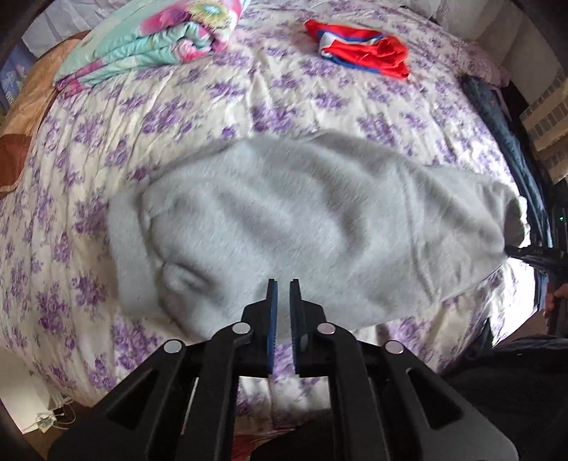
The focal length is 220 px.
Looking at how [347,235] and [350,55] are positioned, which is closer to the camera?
[347,235]

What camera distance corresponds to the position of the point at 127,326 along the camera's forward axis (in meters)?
0.18

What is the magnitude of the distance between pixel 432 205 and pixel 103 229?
41.3 centimetres

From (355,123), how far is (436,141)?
0.17m

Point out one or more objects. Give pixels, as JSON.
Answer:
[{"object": "pants", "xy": [302, 220]}]

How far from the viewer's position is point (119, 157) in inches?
9.06

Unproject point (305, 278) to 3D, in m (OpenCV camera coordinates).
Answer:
(0.022, 0.042, 0.193)

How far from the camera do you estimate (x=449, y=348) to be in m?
0.21

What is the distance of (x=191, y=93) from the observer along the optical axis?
266 mm

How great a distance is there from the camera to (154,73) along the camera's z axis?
0.905ft

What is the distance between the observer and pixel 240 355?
65 millimetres

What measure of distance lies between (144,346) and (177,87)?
37.4 cm

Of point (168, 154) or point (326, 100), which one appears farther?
point (326, 100)

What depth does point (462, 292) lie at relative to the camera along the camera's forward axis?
0.726 ft

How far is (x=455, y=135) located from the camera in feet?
1.06

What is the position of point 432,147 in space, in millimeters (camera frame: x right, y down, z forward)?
(266, -151, 296)

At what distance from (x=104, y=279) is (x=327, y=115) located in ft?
1.22

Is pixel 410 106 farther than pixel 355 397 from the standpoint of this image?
Yes
